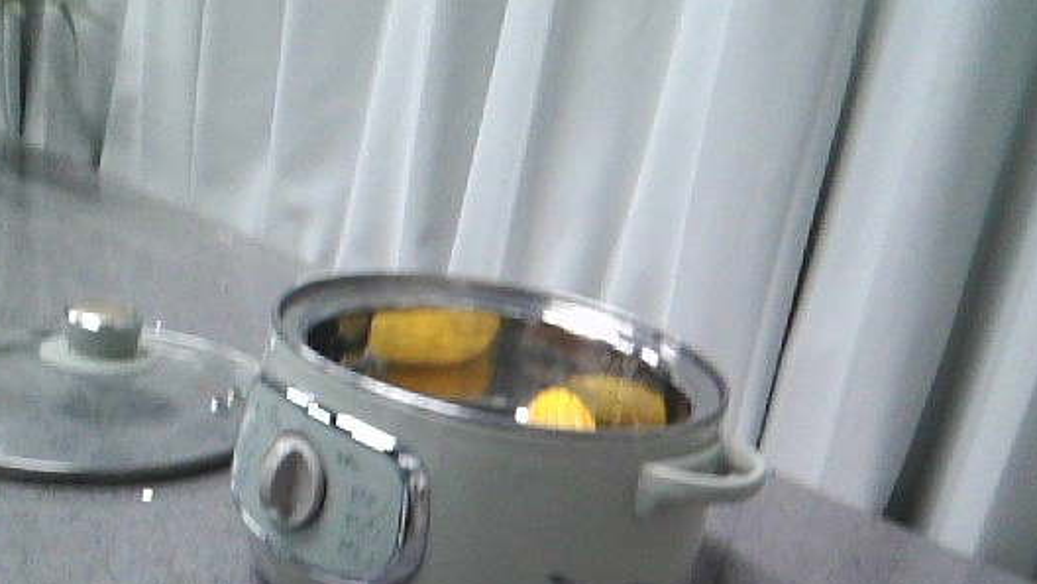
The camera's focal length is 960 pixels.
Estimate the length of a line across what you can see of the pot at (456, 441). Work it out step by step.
True span ≈ 22.3 cm
Opposite edges: (239, 433), (704, 516)
Span in pixels = √((704 − 239)² + (516 − 433)²) = 472 px
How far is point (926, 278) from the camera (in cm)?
72.7
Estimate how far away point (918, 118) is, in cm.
70.0
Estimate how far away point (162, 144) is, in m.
1.25
